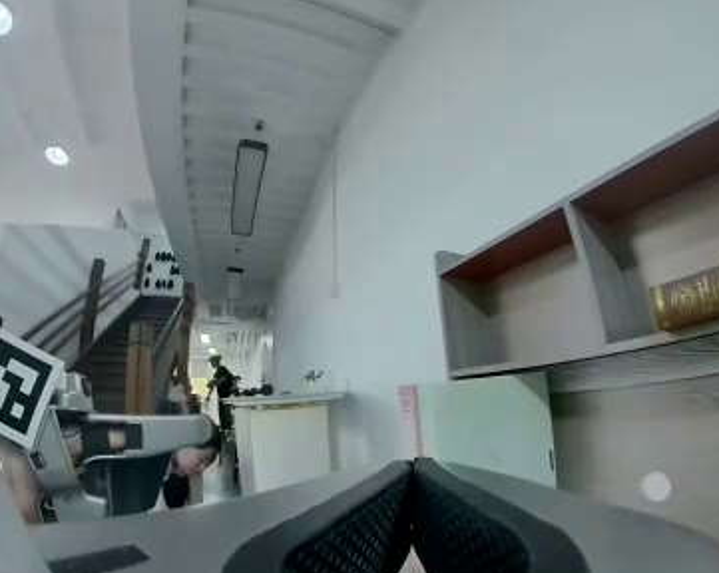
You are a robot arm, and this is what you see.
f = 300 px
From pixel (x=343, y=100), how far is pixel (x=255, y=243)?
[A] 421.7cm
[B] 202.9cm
B
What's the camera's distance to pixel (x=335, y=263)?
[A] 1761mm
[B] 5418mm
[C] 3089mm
A
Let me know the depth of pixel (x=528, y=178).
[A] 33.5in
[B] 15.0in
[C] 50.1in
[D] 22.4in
D
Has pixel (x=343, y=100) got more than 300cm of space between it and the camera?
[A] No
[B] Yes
A
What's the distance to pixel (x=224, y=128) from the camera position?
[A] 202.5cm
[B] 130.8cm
A
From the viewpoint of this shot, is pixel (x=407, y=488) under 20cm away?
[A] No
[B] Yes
B
